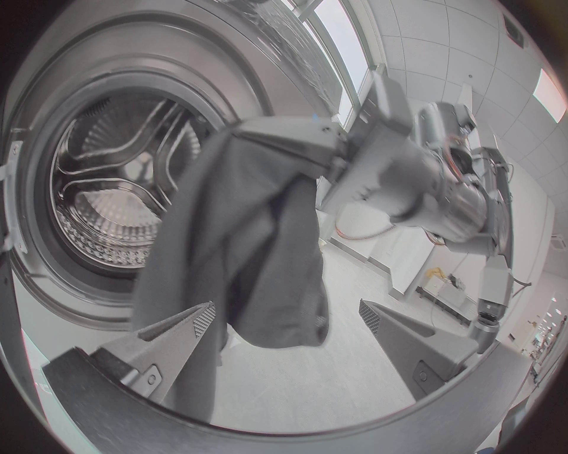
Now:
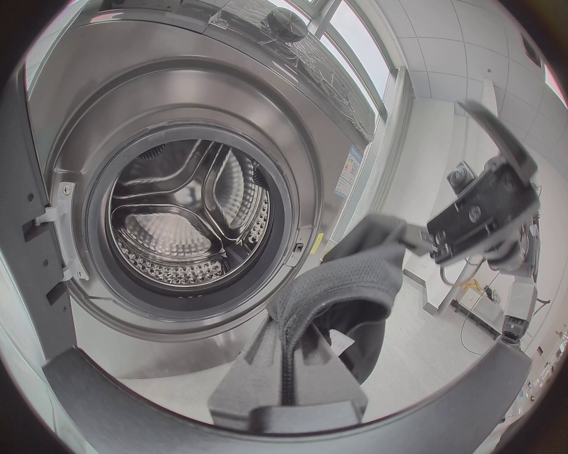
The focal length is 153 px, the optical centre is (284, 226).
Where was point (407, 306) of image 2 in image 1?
[372, 291]
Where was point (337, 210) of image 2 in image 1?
hidden
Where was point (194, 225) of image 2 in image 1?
[145, 203]
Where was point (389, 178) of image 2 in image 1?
hidden
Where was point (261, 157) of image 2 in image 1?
[207, 111]
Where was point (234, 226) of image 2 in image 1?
hidden
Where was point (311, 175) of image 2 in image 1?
hidden
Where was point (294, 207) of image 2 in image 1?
hidden
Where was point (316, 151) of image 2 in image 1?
[273, 113]
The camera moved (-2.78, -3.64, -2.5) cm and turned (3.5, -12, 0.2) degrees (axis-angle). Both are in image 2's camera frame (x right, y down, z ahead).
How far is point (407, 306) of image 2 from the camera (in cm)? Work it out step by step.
Match in image 1: (372, 291)
Lens distortion: too large to triangulate
Depth by eye ≈ 108.5 cm
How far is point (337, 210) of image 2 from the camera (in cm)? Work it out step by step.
Match in image 1: hidden, so can't triangulate
Depth by eye ≈ 34.6 cm
